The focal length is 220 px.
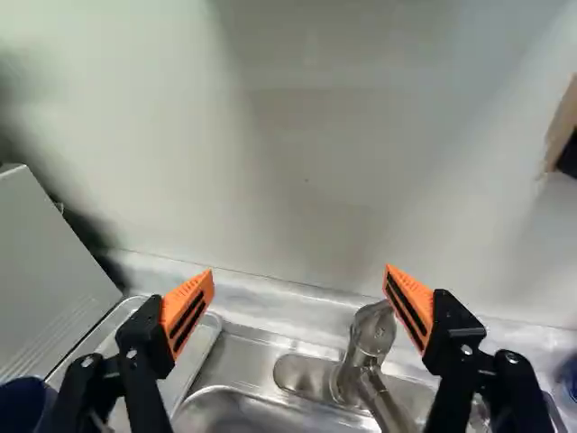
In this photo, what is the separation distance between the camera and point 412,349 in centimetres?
37.9

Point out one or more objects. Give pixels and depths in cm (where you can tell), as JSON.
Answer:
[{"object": "cup", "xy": [20, 403]}, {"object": "faucet", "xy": [370, 335], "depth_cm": 23.0}, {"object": "tray", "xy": [194, 355], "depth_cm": 38.5}]

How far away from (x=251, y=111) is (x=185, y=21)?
0.328 ft

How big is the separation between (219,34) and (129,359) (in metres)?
0.270

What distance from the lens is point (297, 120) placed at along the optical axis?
0.775 feet

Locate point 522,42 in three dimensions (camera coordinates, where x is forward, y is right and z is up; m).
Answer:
(0.161, 0.180, 0.144)

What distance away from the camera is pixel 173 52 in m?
0.226

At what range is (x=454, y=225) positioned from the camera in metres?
0.262

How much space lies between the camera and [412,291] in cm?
14.2

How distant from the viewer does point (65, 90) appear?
0.922 ft

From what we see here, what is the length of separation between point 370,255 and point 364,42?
0.250 metres

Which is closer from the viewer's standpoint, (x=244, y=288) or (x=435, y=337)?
(x=435, y=337)

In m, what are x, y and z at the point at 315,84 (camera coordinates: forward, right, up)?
(0.213, 0.018, 0.139)

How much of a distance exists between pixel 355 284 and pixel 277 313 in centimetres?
16.3

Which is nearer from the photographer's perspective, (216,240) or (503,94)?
(503,94)

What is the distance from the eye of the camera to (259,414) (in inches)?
12.86

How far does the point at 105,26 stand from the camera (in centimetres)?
22.5

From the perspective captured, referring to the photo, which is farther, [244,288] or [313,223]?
[244,288]
